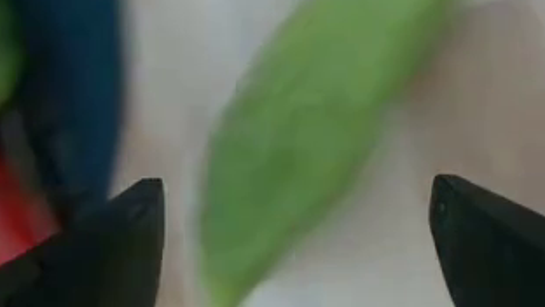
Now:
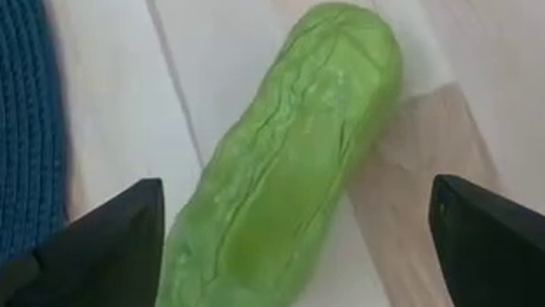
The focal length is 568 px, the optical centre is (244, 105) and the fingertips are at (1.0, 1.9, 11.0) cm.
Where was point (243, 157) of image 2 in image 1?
[289, 56]
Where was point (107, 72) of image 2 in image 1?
out of view
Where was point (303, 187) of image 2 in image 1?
[350, 85]
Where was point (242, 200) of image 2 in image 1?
[287, 95]
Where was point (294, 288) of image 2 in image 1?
[338, 185]
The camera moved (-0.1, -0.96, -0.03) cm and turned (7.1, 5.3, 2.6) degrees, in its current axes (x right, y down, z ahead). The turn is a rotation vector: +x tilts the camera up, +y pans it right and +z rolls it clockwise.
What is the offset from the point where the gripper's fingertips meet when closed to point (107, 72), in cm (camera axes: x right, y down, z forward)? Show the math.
Same point in image 1: out of view, so can't triangulate
Depth ~ 21.5 cm
Right of the camera = (x - centre x) * depth / focal length = (107 - 244) * 21.5 / 568 = -5.2 cm
Down from the camera = (y - centre y) * depth / focal length = (72 - 105) * 21.5 / 568 = -1.2 cm
Offset = (right, down, depth) - fingertips = (-5.2, -1.2, 21.5) - (1.0, 1.9, 11.0) = (-6.2, -3.1, 10.5) cm
Between the fingers? no
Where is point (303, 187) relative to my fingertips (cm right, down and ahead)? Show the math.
Same point in image 1: (350, 85)
Lens distortion: small
With the camera's turn undone = (350, 85) rotated by (-7.1, -5.3, -2.6) degrees = (297, 152)
Parallax in y = 152 - 187 = -35 px
Pixels from centre = 152 - 105 = 47 px
Depth = (focal length * move down - pixels from centre * move ahead) / parallax = (568 * (-0.96) - 47 * (-0.03)) / (-35) = (-545.28 - (-1.41)) / (-35) = -543.87 / (-35) = 15.5 cm
Right of the camera = (x - centre x) * depth / focal length = (303 - 244) * 15.5 / 568 = 1.6 cm
Down from the camera = (y - centre y) * depth / focal length = (187 - 105) * 15.5 / 568 = 2.2 cm
Offset = (right, down, depth) - fingertips = (1.6, 2.2, 15.5) - (1.0, 1.9, 11.0) = (0.6, 0.3, 4.5) cm
Between the fingers? no
